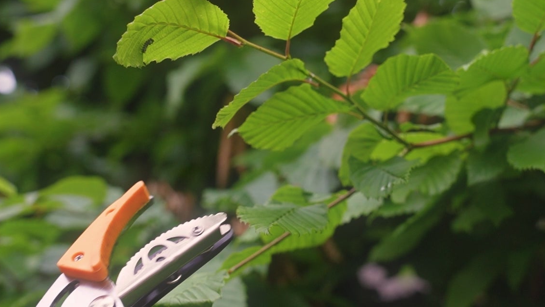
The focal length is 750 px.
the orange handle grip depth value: 0.342 metres
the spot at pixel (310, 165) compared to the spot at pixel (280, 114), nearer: the spot at pixel (280, 114)
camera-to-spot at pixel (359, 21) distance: 0.377 metres
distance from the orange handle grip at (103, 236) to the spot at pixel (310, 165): 0.232 metres
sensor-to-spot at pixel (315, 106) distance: 0.391 metres
